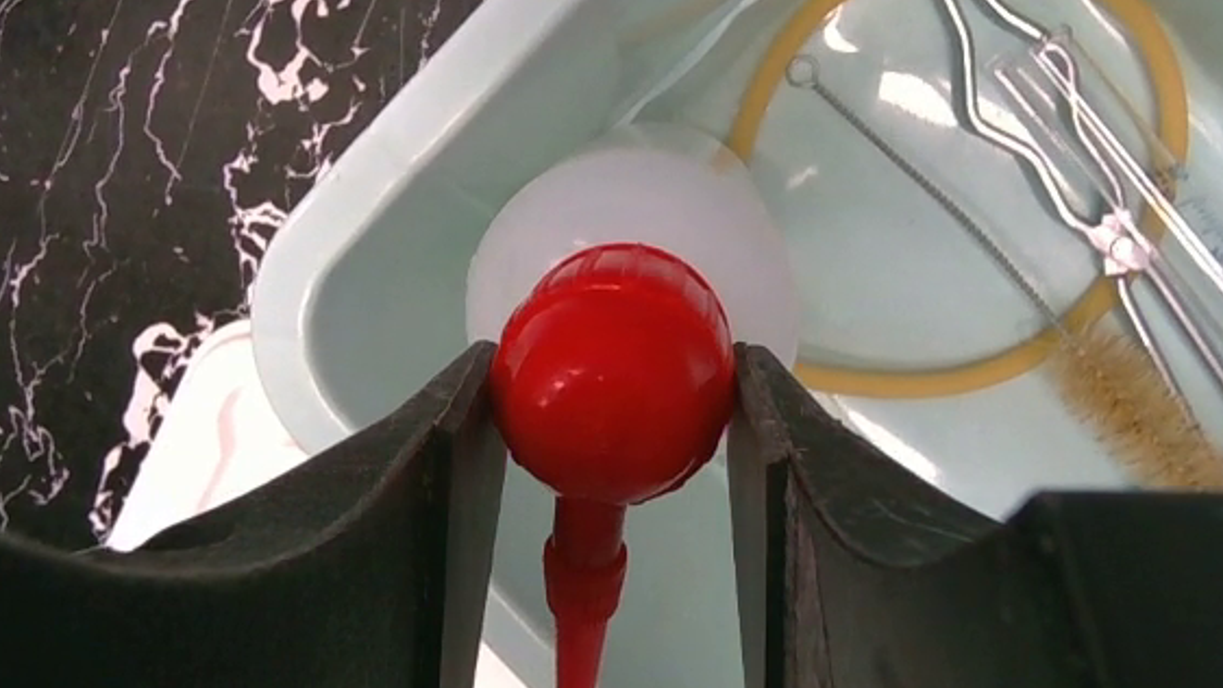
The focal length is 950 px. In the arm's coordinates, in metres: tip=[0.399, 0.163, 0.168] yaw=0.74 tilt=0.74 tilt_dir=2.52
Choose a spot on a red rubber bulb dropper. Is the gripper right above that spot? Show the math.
Red rubber bulb dropper: at (614, 351)
Going straight down, the gripper lands at: (615, 363)
Gap right in the image ≈ 0.006 m
Gap up in the image ≈ 0.009 m
Image right, in the arm's axes = (cos(yaw), sin(yaw)) = (cos(0.74), sin(0.74)) = (0.738, 0.674)
Image up, in the arm's axes = (-sin(yaw), cos(yaw)) = (-0.674, 0.738)
Move = gap right * image right + gap up * image up = 0.006 * (0.738, 0.674) + 0.009 * (-0.674, 0.738) = (-0.002, 0.011) m
Target = tip + move = (0.399, 0.163) + (-0.002, 0.011) = (0.397, 0.174) m
Length of the move = sqrt((-0.002)^2 + 0.011^2) = 0.011 m
Lined up (within 0.02 m)? 0.011 < 0.02, so yes
